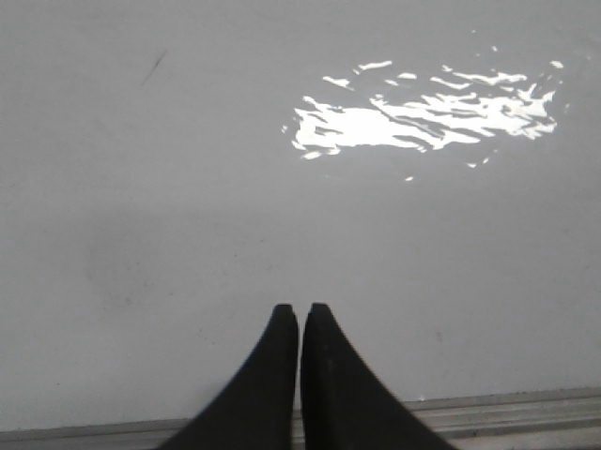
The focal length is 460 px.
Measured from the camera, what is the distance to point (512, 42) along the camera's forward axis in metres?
0.197

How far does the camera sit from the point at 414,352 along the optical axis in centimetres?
16.7

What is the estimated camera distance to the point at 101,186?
0.595 ft

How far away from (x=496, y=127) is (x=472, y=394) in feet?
0.336

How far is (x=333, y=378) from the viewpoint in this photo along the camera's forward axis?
0.080 metres

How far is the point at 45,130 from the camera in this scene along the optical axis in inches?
7.34

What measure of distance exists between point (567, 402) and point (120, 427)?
153mm

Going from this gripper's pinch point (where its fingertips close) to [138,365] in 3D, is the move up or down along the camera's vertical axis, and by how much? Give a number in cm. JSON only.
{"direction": "down", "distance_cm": 2.4}

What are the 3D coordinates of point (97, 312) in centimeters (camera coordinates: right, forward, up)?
(-7.5, 17.1, -3.9)

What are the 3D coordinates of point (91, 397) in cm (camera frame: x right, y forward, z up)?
(-7.3, 16.3, -6.7)

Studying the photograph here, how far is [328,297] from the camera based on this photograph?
0.173 m

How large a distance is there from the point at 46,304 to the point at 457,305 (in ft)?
0.495

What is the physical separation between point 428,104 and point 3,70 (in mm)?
176

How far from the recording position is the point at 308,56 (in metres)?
0.195

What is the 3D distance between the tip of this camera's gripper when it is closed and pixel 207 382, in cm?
6.5

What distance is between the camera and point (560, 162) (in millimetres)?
184

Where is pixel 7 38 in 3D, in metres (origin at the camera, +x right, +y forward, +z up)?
(-0.124, 0.197, 0.071)

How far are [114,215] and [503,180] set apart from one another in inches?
5.98

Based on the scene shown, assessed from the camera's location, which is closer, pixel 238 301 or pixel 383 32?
pixel 238 301

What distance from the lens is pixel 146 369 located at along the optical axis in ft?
0.545

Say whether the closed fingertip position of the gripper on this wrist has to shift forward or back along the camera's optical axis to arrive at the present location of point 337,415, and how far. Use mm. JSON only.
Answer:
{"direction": "back", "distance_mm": 48}

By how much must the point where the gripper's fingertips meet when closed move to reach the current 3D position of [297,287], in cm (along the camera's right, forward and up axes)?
(-0.1, 5.7, 0.3)

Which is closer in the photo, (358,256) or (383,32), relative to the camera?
(358,256)

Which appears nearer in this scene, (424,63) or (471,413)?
(471,413)

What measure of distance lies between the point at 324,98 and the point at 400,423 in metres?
0.144
